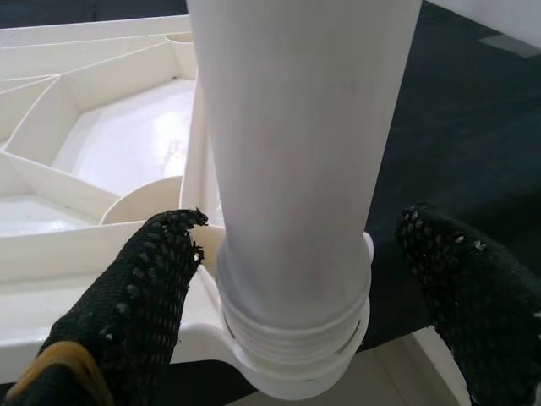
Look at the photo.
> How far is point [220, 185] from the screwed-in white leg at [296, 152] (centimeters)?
2.3 cm
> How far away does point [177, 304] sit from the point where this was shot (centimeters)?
8.1 cm
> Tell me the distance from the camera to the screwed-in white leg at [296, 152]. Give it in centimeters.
5.9 cm
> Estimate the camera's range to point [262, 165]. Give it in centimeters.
6.1 cm
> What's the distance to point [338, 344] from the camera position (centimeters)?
9.9 cm
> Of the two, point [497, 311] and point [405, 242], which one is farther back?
Point [405, 242]
